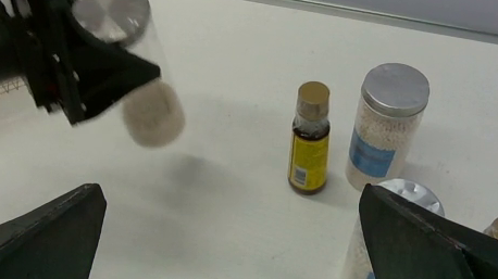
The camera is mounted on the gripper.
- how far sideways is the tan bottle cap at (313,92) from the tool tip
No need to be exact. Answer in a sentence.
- I'd say 0.07 metres to the right.
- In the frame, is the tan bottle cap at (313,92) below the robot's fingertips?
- No.
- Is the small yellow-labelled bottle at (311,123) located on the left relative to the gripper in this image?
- No
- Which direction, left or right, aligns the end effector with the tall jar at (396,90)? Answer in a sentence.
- For the tall jar at (396,90), it's right.
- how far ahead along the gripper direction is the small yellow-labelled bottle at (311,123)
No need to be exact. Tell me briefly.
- 0.18 metres along the approach axis.
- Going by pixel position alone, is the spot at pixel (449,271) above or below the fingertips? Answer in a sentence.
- In the picture, the spot at pixel (449,271) is below the fingertips.
